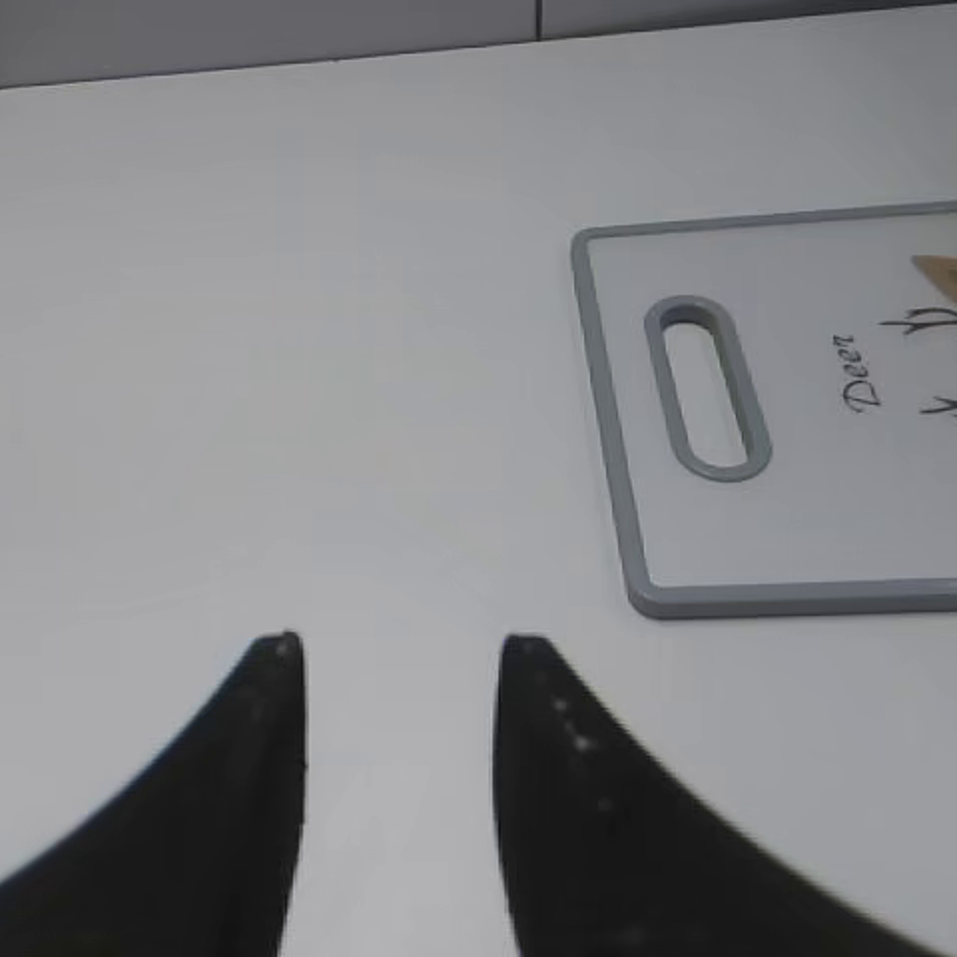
Query: Estimate how much forward motion is left before the fingertips come level with the cutting board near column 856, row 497.
Result: 0.261 meters
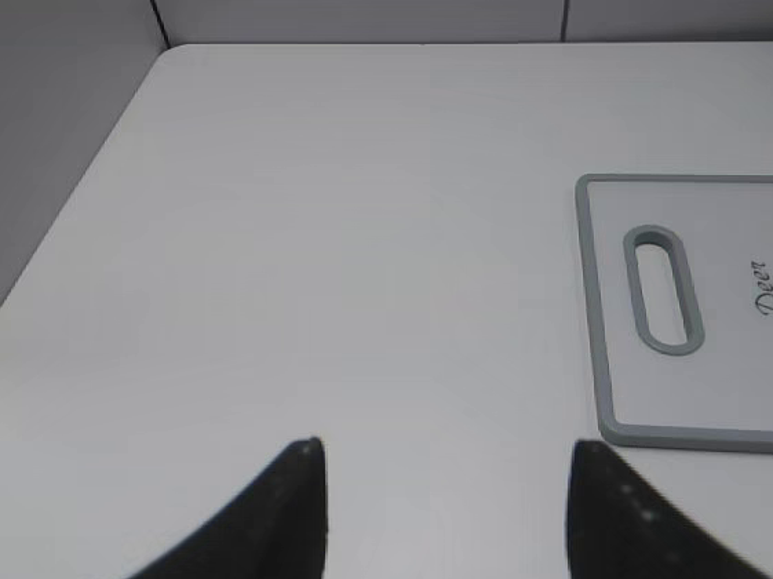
Query: Estimate how much forward motion is left before the fingertips come level with the cutting board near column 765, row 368.
Result: 0.261 meters
